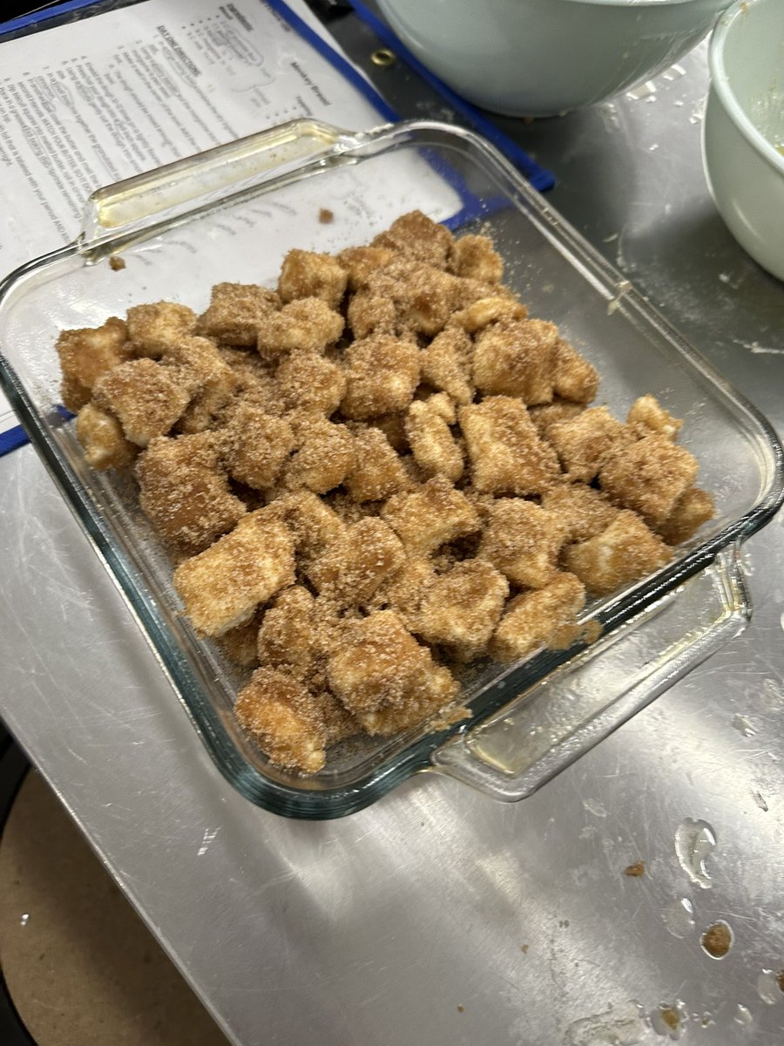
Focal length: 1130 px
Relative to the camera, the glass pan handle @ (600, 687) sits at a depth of 35.5 cm.
